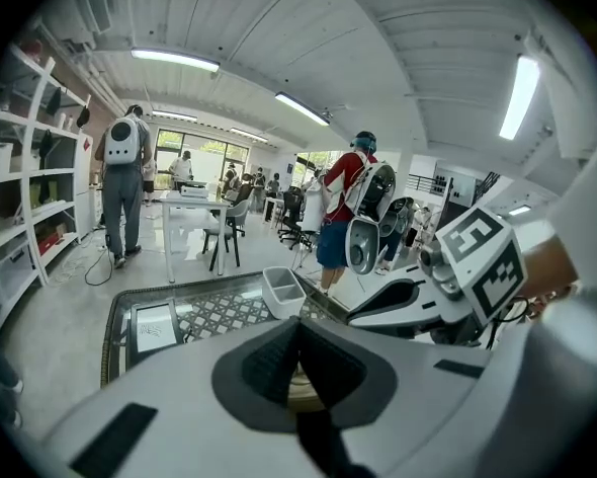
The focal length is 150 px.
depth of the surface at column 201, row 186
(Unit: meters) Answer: 1.334 meters.
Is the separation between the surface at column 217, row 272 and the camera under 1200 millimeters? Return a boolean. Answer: False
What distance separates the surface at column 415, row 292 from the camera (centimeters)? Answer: 13.8 centimeters.
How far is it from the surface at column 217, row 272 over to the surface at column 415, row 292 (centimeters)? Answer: 179.3 centimeters.
